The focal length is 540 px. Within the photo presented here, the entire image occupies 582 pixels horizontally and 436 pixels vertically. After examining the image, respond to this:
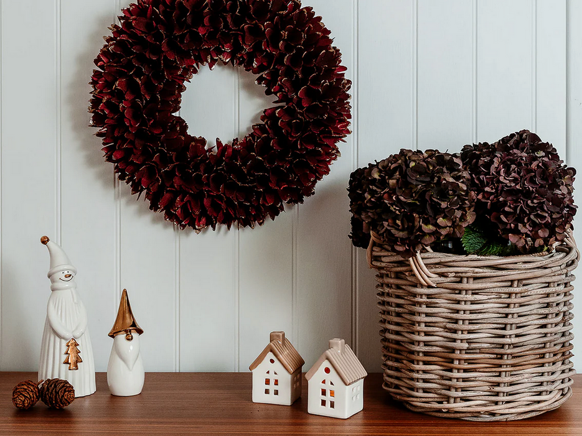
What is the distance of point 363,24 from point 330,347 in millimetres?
642

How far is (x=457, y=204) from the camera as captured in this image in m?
0.77

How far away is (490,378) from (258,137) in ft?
1.89

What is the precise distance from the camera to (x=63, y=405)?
86 cm

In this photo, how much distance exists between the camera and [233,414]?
2.79 feet

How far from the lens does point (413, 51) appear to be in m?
1.10

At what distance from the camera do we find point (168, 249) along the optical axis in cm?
110

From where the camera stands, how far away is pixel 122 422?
814 millimetres

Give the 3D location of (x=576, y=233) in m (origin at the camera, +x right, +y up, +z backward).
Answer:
(0.56, -0.03, -1.08)

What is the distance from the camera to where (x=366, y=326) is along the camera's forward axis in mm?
1095

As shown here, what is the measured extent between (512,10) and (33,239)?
1070mm

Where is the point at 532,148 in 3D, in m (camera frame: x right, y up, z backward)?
(0.38, 0.11, -0.87)

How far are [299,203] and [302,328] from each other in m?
0.25

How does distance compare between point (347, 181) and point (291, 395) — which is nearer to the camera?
point (291, 395)

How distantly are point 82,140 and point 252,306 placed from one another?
485mm

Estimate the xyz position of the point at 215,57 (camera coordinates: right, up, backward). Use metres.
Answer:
(-0.15, 0.31, -1.05)

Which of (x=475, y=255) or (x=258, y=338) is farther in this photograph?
(x=258, y=338)

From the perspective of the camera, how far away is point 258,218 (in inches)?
41.7

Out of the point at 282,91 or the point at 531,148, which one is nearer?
the point at 531,148

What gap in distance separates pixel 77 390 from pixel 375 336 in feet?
1.85

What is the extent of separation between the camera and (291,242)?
110 cm
